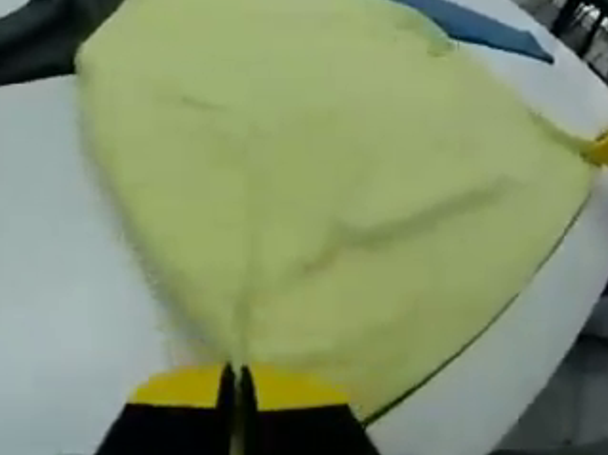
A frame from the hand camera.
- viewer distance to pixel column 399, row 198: 20.1 cm
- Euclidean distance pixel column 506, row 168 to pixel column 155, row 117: 22.7 cm
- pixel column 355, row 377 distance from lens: 14.5 cm
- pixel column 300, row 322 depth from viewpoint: 14.9 cm
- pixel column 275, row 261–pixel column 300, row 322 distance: 2.7 cm
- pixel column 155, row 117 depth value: 20.0 cm
